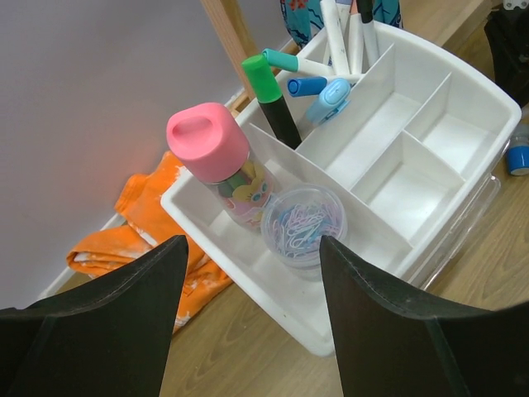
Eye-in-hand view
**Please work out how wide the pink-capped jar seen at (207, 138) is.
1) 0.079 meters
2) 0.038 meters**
2)

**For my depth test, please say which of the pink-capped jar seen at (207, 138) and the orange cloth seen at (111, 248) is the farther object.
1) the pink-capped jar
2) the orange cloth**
2)

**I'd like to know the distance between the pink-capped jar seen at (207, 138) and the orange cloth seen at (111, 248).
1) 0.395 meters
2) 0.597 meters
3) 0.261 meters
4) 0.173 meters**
1)

